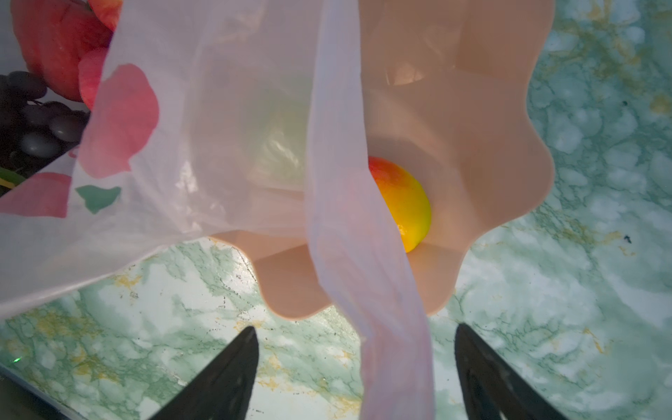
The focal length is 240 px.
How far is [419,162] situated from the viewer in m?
0.185

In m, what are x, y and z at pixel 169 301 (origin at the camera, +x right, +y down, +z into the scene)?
(-0.169, 0.088, 0.259)

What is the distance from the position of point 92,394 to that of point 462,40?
0.483m

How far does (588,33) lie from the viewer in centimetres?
16.4

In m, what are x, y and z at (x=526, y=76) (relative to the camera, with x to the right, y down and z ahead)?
(0.114, -0.075, 0.129)

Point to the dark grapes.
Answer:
(35,119)

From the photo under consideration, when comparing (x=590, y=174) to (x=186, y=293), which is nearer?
(x=590, y=174)

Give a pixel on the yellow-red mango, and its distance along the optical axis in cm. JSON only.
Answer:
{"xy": [404, 203], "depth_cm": 15.1}

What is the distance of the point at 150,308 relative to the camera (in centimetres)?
26.4

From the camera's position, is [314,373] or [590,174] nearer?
[590,174]

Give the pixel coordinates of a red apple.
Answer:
(57, 43)

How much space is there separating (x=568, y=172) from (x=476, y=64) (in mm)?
118

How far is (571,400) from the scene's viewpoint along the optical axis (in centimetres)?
19.7

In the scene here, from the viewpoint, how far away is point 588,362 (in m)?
0.190

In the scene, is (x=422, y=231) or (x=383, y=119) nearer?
(x=422, y=231)

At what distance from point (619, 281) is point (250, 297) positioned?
12.93 inches

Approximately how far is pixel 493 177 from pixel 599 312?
165 mm

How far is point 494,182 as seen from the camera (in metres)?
0.142

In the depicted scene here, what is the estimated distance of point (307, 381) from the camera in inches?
9.53

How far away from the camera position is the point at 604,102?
6.57 inches

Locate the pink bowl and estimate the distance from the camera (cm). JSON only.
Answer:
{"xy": [492, 126], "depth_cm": 14.8}
